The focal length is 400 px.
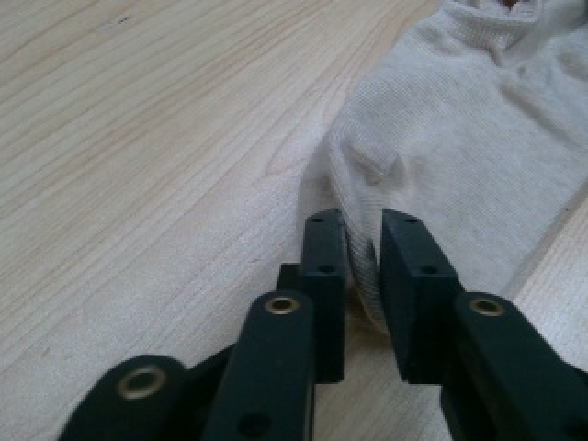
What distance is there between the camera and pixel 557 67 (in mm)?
158

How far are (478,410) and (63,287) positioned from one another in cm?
12.7

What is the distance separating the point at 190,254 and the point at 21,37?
0.443 feet

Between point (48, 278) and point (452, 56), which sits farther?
point (452, 56)

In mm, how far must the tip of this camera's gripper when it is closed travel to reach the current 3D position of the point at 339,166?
24

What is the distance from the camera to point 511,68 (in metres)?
0.161

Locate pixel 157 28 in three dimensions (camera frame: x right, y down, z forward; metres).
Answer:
(-0.061, -0.087, 0.184)

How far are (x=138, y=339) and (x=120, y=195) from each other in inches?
2.07

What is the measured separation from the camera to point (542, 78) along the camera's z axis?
0.156m

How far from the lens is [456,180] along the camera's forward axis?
130 millimetres

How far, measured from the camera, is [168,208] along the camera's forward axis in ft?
0.474

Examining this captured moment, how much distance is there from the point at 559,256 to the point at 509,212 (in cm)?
2.7

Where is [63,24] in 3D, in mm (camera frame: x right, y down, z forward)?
(-104, -89, 187)

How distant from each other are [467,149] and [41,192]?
0.506ft

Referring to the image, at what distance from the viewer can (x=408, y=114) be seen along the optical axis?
0.468 feet

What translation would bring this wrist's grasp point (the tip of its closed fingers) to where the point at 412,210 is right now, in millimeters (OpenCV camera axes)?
(20, -11, 11)

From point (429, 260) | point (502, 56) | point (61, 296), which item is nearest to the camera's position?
point (429, 260)

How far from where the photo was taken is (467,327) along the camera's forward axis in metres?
0.062

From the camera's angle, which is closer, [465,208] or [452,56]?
[465,208]

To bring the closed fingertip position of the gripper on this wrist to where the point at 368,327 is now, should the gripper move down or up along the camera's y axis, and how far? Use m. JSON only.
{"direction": "down", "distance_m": 0.024}

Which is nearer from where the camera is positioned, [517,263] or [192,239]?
[517,263]

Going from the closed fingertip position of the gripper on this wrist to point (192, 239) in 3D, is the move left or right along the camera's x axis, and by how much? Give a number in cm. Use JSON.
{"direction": "left", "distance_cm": 5.2}

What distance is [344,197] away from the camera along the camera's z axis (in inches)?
4.22

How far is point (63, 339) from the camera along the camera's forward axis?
4.98 inches

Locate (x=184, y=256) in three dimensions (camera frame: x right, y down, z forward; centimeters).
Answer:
(-3.6, 1.2, 13.6)

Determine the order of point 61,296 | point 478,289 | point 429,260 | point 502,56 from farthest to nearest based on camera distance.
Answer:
point 502,56 > point 61,296 > point 478,289 > point 429,260

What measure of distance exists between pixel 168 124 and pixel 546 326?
15.3 centimetres
